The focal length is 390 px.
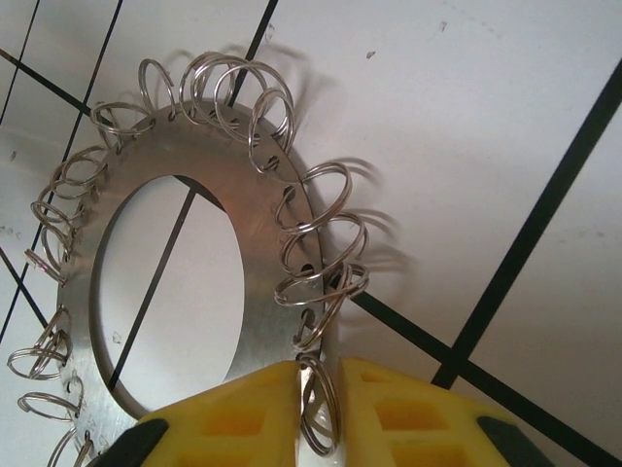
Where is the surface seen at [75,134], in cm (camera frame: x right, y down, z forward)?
(-11.7, -5.1, 18.8)

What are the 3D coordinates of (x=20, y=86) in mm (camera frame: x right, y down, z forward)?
(-178, -93, 234)

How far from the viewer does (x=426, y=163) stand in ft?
0.297

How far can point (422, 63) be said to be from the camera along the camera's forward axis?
9.4 cm

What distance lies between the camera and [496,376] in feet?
0.256

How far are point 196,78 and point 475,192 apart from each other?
100 mm

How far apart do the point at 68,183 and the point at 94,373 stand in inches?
3.50

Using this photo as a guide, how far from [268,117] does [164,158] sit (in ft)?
0.158

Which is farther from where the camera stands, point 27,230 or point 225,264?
point 27,230

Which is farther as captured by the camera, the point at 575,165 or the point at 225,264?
the point at 225,264

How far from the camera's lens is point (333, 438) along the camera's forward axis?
0.306 ft

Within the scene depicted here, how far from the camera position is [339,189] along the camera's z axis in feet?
0.338

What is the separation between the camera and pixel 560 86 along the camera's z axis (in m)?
0.077

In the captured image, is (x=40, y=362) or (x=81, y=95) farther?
(x=81, y=95)

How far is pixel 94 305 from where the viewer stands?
0.161 metres

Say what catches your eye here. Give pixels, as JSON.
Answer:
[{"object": "keyring", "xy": [267, 292]}]

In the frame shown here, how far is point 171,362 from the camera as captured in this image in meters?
0.132

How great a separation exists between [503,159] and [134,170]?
0.133m
